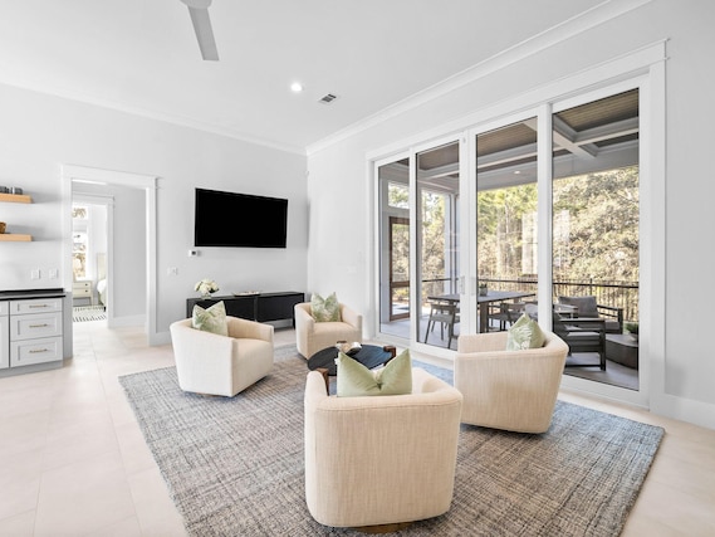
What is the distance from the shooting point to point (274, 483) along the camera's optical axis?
200 cm

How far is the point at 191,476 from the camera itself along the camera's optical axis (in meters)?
2.08

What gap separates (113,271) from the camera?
657 cm

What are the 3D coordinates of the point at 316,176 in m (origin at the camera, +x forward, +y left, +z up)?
(6.53, 0.75, 1.66)

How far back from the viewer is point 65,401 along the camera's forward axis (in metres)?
3.18

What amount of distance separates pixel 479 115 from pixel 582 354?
105 inches

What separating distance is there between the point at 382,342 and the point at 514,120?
3.30m

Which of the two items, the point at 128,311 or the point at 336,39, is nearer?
the point at 336,39

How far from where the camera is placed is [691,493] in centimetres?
193

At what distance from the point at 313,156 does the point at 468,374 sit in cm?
512

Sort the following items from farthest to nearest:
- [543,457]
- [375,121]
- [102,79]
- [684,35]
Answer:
[375,121], [102,79], [684,35], [543,457]

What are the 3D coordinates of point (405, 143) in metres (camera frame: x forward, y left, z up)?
(4.84, -0.64, 1.67)

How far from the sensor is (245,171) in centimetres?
600

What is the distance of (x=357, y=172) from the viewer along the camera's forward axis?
563 centimetres

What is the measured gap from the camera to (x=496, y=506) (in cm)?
181

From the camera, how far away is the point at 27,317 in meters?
3.90

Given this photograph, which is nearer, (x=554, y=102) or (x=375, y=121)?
(x=554, y=102)

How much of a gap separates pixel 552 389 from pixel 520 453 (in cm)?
48

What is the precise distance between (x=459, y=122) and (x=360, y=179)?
1.84 metres

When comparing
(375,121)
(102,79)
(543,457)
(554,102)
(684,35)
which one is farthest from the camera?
(375,121)

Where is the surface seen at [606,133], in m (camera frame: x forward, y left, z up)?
(3.20, -2.21, 1.20)

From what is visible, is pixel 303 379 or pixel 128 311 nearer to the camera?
pixel 303 379

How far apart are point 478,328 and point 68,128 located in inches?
220
